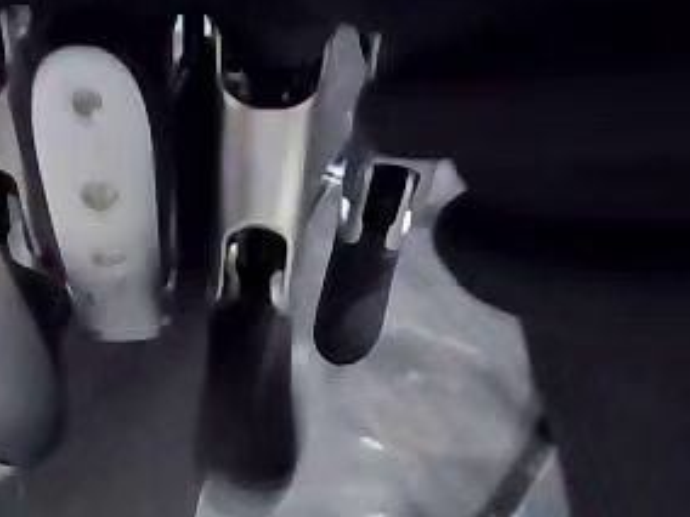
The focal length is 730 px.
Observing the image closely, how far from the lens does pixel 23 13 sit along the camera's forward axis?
8.8cm

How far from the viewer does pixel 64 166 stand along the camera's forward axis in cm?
8.9

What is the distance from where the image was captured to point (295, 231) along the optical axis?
0.361 feet

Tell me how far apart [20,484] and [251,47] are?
82 millimetres

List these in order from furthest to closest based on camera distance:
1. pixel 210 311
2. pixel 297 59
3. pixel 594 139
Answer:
pixel 210 311
pixel 297 59
pixel 594 139

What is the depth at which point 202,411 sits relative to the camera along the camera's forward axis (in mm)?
124

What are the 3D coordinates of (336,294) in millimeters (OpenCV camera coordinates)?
(-2, 8, 154)

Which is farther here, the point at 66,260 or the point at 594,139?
the point at 66,260

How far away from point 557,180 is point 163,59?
1.92 inches

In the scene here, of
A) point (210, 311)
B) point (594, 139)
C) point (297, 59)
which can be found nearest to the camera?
point (594, 139)

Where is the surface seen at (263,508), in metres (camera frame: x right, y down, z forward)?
(-0.023, 0.070, 0.196)

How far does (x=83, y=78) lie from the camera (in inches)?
3.21

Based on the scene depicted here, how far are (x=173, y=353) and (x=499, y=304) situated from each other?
0.253 feet

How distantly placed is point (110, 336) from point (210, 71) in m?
0.04

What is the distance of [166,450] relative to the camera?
0.457 feet

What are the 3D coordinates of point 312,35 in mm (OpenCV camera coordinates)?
(-4, -25, 86)

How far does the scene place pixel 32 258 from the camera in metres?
0.10

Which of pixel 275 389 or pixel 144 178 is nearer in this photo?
pixel 144 178

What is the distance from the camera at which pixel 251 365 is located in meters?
0.11

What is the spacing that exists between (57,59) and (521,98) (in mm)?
51

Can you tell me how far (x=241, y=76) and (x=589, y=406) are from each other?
0.05 meters

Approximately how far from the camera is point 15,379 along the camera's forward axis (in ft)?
0.35

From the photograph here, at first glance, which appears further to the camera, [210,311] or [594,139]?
[210,311]
